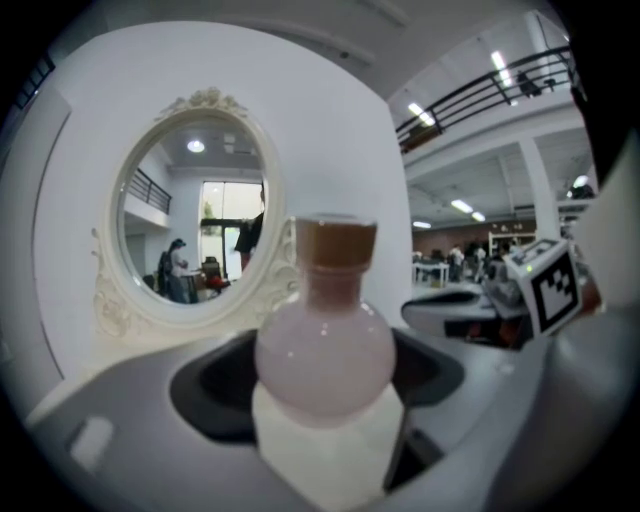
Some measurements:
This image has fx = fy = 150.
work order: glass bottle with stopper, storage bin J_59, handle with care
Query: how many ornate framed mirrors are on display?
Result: there is one ornate framed mirror.
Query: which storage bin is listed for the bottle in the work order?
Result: bin J_59
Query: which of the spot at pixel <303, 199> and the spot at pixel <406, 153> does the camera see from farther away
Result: The spot at pixel <406, 153> is deeper.
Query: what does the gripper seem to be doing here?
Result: it seems to be picking up or holding a round bottle in front of a mirror.
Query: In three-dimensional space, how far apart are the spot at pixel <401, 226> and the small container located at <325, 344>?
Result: roughly 72.6 centimetres
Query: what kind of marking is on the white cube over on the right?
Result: it has a black and white square marker pattern, like a fiducial tag.
